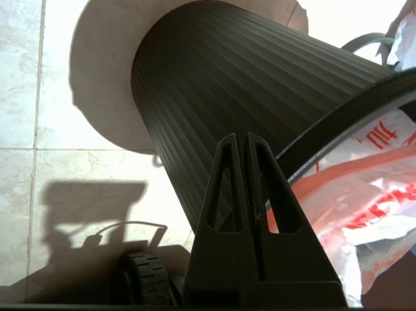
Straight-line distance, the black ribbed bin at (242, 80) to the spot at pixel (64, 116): 26 cm.
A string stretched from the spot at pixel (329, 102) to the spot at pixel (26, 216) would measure 44 cm.
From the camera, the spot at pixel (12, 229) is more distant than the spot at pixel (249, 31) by 19 cm.
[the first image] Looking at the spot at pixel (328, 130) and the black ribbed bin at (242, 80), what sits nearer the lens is the spot at pixel (328, 130).
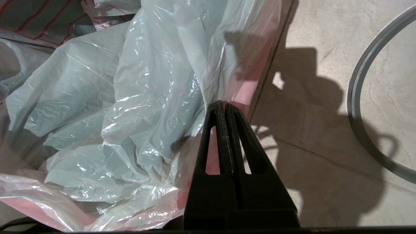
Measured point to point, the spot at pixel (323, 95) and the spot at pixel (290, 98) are 5 cm apart.
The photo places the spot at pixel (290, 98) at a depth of 34 cm.
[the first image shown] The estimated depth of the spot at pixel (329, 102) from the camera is 16 cm.
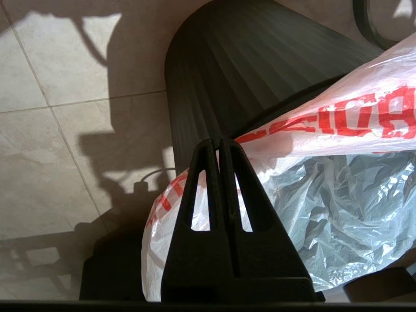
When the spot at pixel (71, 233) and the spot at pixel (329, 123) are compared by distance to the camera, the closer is the spot at pixel (329, 123).
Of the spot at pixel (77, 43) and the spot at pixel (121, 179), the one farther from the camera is the spot at pixel (121, 179).
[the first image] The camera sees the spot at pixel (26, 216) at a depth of 43 cm.
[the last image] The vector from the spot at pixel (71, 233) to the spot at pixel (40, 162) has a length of 21 cm.
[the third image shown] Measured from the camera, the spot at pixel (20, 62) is 34 cm away.
